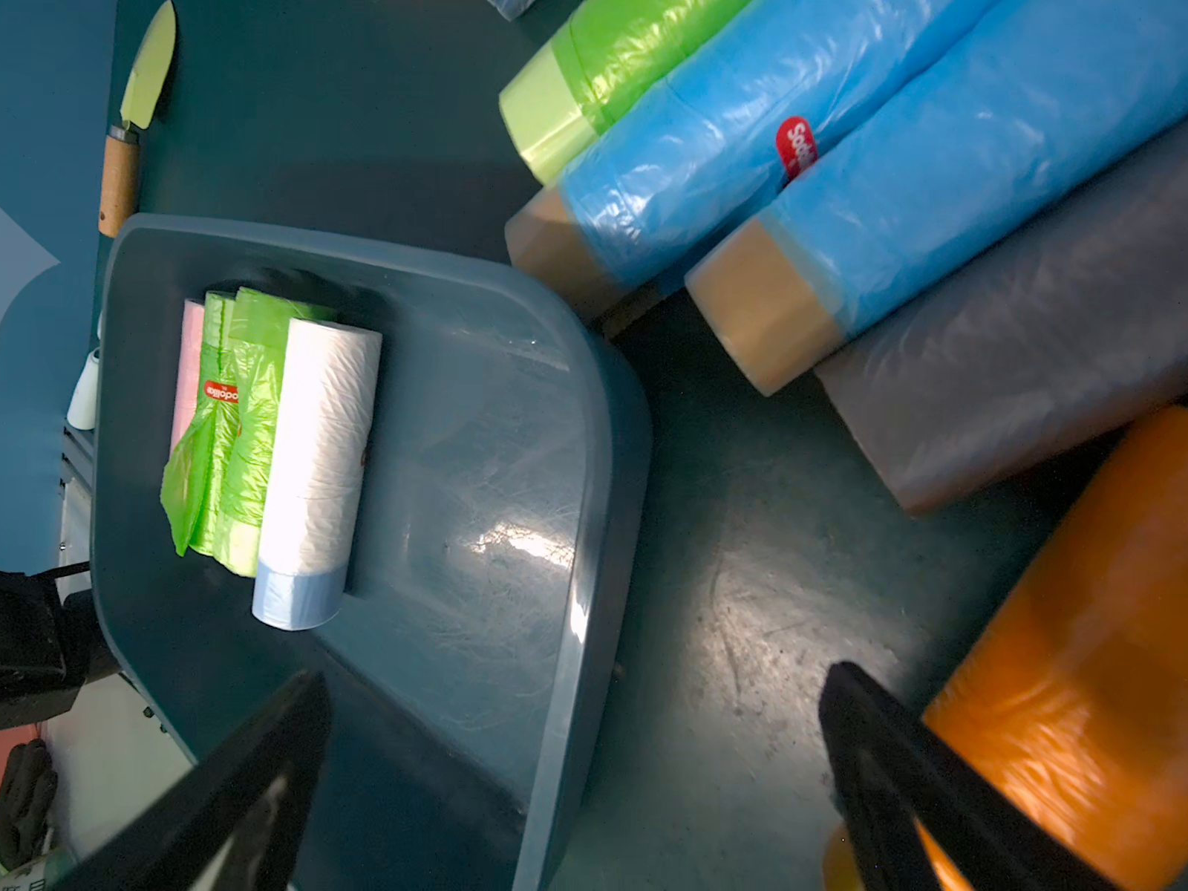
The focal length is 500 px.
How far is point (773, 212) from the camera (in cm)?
13.7
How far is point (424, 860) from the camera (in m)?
0.21
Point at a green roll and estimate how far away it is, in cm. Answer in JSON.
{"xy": [264, 313], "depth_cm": 26.0}
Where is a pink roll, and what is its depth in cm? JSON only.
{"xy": [190, 354], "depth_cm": 31.6}
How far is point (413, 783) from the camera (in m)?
0.25
